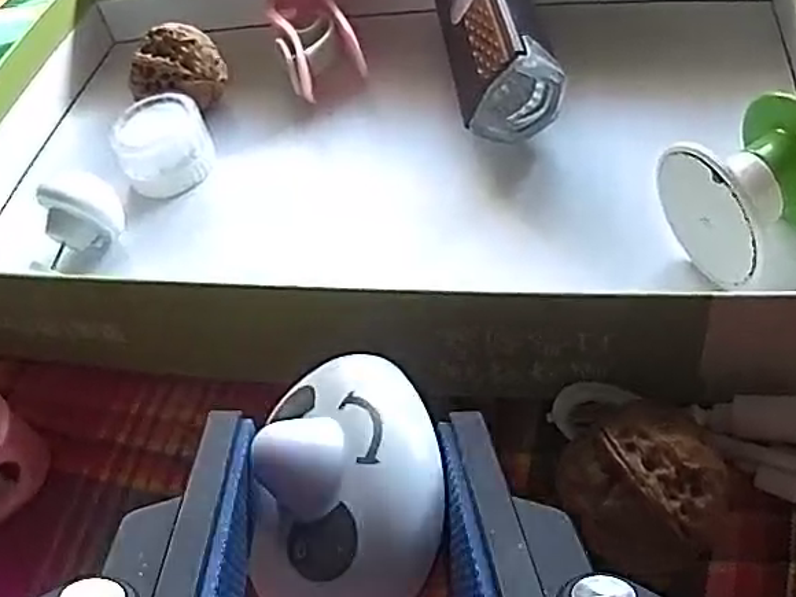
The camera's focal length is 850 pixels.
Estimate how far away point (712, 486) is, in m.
0.123
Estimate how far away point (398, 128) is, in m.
0.234
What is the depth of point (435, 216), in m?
0.208
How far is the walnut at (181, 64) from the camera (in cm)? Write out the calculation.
Actual size ≈ 2.9 cm
Endpoints: (134, 56), (229, 73)
Apparent size = √((229 - 134)² + (73 - 56)²) = 97 px
Depth = focal length × actual size / apparent size = 850 × 2.9 / 97 = 25.4 cm
